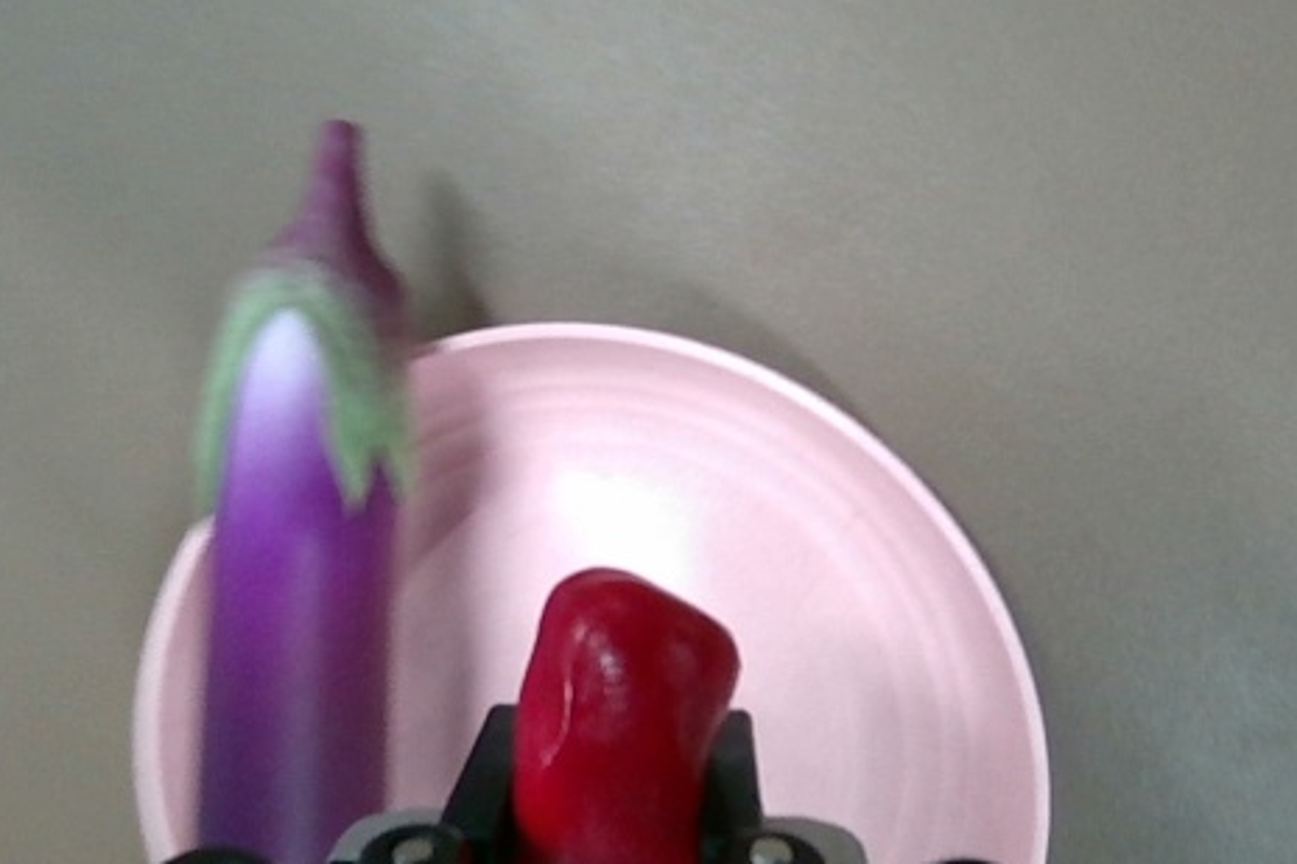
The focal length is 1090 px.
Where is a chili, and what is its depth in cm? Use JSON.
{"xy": [613, 773], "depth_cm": 12.6}
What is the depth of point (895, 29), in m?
0.23
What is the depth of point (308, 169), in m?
0.25
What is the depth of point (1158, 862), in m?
0.24
